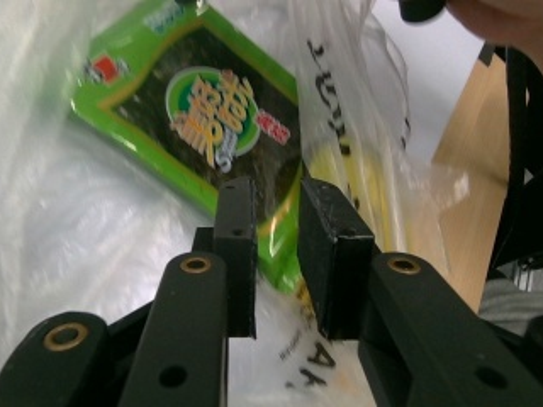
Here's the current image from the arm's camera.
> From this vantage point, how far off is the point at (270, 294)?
About 0.179 m.
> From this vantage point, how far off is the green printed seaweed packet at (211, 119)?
About 0.183 m.
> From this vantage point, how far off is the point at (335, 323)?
About 0.086 m.
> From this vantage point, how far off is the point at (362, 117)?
About 0.225 m.
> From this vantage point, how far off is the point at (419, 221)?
About 0.274 m.
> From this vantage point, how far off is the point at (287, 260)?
About 0.175 m.
